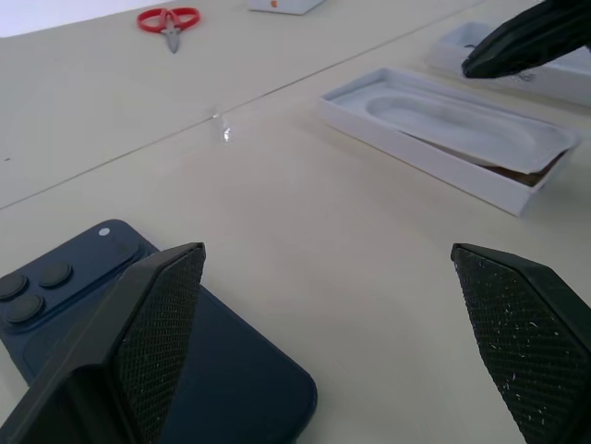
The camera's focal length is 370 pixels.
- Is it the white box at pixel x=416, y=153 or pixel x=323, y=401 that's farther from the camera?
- the white box at pixel x=416, y=153
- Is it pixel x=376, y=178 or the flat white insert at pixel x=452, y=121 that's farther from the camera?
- the flat white insert at pixel x=452, y=121
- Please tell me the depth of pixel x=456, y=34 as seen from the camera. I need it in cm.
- 40.2 cm
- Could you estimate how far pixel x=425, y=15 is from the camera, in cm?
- 51.2 cm
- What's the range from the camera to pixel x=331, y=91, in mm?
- 307 mm
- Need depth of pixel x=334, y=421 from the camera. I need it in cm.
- 13.8 cm
